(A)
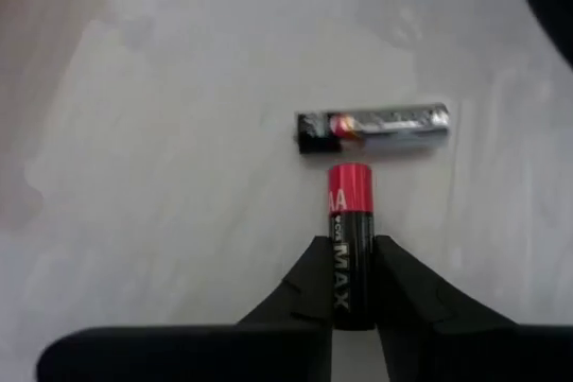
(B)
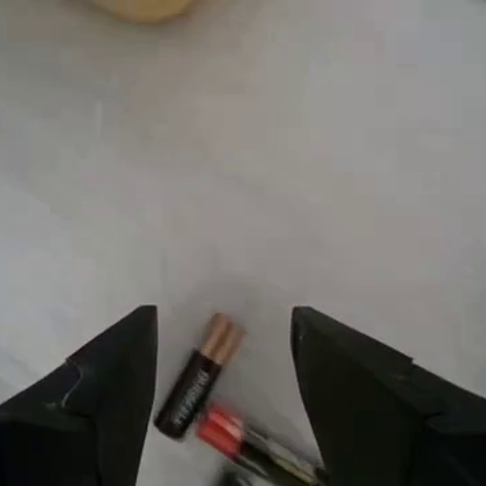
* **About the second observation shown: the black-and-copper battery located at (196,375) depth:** 16.4 centimeters
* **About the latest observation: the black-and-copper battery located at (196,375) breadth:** 1.3 centimeters
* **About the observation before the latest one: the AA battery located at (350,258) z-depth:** 9.5 centimeters
